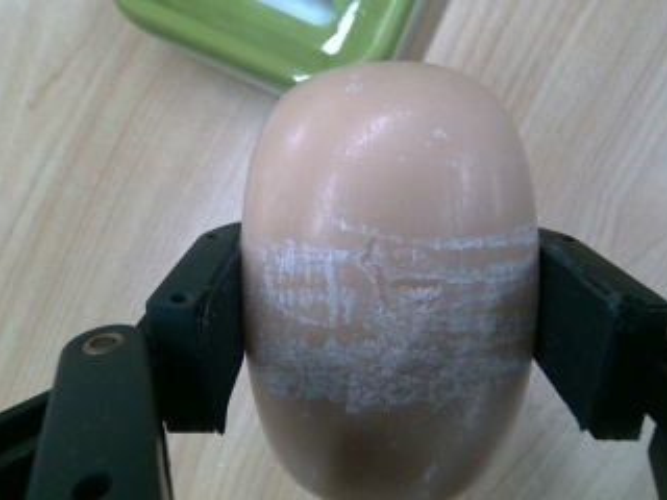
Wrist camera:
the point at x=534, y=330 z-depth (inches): 3.2
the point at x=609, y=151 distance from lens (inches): 6.1
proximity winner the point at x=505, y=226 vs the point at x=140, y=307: point at x=505, y=226
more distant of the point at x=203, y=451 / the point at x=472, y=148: point at x=203, y=451
